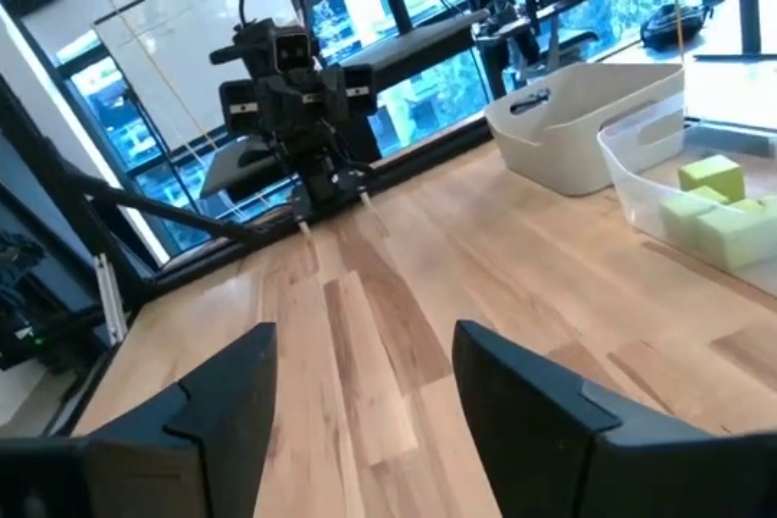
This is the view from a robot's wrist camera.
* **L/R of the yellow-green block at (715,173) w.r.t. gripper:** right
* **the yellow-green cube at (738,225) distance along gripper axis:** 178 millimeters
* **sideways offset of the yellow-green cube at (738,225) from fingertips:** right: 242 millimeters
